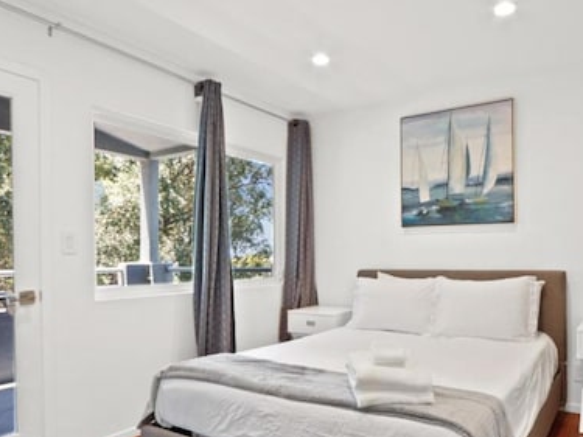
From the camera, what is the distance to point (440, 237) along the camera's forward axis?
147 inches

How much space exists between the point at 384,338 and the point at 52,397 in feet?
6.58

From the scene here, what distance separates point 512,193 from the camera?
338 cm

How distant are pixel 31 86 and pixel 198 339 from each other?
1.82m

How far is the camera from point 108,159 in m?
3.18

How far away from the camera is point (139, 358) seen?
3100 millimetres

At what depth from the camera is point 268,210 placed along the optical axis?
4422mm

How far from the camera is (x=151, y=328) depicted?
3.19 m

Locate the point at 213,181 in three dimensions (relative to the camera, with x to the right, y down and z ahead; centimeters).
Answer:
(-54, -26, 344)

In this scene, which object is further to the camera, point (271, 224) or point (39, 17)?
point (271, 224)

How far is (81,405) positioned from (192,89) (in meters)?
2.25

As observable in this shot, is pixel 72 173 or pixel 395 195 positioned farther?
pixel 395 195

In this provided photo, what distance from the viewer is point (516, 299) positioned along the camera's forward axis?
2.91 m

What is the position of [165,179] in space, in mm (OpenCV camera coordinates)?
(-888, -267, 3509)

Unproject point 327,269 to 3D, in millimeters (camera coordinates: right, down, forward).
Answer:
(366, 511, 4431)

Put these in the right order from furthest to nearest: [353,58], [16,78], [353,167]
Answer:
[353,167] → [353,58] → [16,78]

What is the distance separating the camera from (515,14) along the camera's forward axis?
2.67m

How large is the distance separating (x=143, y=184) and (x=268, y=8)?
1.44 metres

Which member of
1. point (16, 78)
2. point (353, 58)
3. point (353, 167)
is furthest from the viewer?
point (353, 167)

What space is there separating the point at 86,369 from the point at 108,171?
4.06 ft

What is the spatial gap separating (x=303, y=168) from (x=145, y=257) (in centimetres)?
176

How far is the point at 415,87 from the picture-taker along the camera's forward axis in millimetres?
3853
